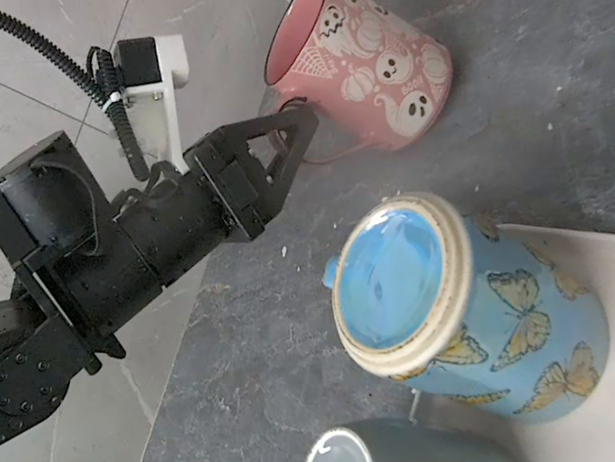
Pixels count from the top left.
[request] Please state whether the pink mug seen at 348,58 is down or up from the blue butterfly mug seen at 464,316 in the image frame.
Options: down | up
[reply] up
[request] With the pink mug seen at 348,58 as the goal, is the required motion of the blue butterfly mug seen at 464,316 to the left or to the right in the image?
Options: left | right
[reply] left
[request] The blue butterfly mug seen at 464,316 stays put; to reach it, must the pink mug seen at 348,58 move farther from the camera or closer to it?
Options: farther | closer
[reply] closer
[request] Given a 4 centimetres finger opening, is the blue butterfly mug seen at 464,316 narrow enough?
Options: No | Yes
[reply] No
